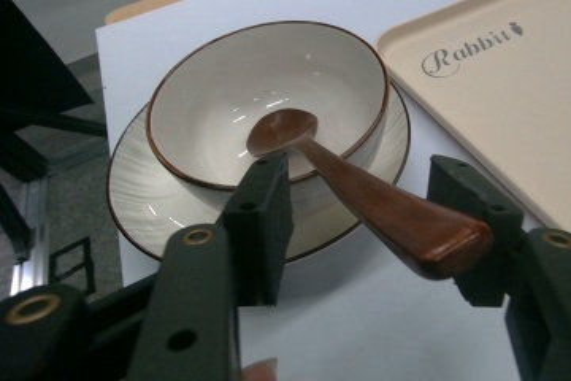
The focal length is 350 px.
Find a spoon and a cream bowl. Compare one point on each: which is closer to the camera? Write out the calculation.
Spoon: at (440, 245), depth ≈ 7.0 cm
Cream bowl: at (287, 64), depth ≈ 20.3 cm
Depths: 7.0 < 20.3
Answer: spoon
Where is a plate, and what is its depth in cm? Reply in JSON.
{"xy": [154, 207], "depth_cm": 19.8}
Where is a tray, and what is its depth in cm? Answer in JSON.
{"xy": [538, 75], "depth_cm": 25.3}
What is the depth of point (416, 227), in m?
0.076
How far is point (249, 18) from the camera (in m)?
0.356
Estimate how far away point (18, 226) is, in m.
1.022
